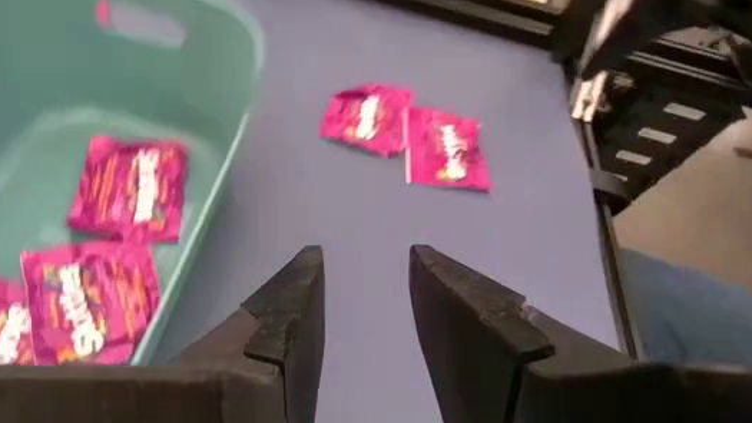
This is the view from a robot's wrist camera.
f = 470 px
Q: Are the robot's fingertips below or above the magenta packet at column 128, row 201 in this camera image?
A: In the camera image, the robot's fingertips are below the magenta packet at column 128, row 201.
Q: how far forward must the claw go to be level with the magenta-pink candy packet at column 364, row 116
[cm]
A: Approximately 32.2 cm.
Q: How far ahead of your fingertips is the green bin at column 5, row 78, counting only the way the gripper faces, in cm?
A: 22.6 cm more.
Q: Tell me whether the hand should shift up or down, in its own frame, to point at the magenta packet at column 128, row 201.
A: Move down.
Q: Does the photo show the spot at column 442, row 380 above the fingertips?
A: No.
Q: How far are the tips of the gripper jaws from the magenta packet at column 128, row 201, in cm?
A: Looks like 25.6 cm.
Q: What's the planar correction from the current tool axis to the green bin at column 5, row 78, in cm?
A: It's 22.8 cm to the left and 2.2 cm up.
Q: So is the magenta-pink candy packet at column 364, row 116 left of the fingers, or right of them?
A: Right, as far as I can tell.
